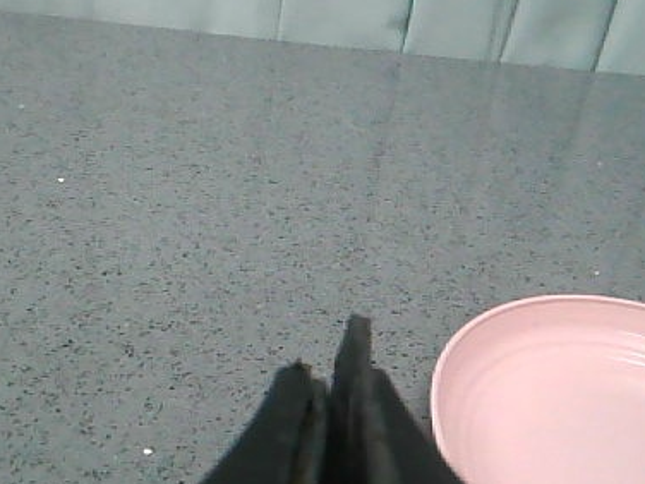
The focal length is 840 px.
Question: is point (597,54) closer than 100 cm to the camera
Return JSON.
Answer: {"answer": true}

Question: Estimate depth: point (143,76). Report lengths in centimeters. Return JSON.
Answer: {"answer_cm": 65.1}

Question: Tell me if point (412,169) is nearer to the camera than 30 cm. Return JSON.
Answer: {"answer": false}

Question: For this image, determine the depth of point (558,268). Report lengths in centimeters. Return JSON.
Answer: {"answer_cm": 49.3}

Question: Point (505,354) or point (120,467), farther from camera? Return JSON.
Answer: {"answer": "point (505,354)"}

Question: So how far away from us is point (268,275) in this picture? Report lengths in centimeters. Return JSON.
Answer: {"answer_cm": 44.9}

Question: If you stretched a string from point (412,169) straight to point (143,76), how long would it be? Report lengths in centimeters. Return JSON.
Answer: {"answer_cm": 22.7}

